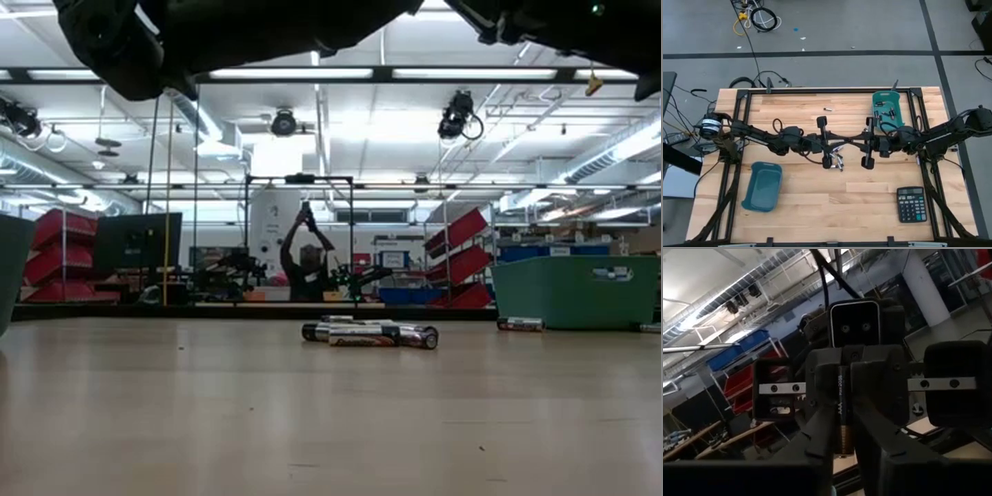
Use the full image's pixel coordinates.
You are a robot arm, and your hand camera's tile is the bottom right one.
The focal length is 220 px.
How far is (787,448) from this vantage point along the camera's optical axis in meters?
0.06

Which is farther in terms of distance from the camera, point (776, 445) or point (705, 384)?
point (705, 384)

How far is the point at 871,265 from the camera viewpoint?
468.8 centimetres

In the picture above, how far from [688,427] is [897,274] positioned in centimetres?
509.9

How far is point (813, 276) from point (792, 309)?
0.81 m

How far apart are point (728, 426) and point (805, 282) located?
3.19 metres

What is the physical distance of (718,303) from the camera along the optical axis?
3.89 m

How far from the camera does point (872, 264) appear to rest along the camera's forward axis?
4691mm

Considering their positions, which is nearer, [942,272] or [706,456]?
[706,456]

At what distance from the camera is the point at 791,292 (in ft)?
14.76

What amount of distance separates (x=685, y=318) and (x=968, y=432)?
4.42m

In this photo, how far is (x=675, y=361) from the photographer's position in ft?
14.30

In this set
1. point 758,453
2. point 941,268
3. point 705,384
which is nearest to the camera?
point 758,453

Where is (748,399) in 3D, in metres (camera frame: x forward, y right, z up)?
(3.437, -1.250, -0.417)

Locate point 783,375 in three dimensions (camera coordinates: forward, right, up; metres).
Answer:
(0.204, -0.041, -0.003)

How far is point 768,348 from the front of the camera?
358.8 cm

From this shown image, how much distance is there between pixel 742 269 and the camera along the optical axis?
11.906 ft
